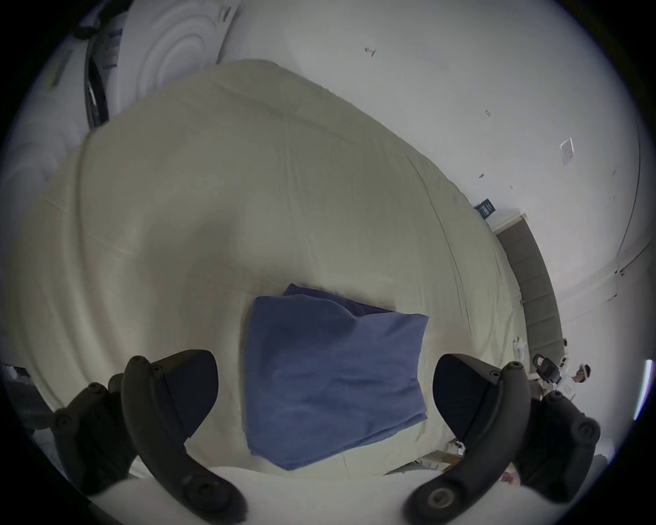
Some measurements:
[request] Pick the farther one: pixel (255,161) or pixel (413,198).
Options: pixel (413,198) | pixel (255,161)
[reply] pixel (413,198)
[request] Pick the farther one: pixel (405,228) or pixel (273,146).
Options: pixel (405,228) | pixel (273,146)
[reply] pixel (405,228)
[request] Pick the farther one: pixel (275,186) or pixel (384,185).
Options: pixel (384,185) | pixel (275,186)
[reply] pixel (384,185)
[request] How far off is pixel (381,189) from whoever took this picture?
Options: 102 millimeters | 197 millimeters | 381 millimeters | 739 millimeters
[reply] 381 millimeters
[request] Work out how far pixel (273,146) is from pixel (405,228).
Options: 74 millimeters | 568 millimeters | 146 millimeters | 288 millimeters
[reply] 288 millimeters
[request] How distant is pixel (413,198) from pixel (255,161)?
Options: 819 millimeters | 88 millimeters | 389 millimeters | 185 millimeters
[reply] 389 millimeters
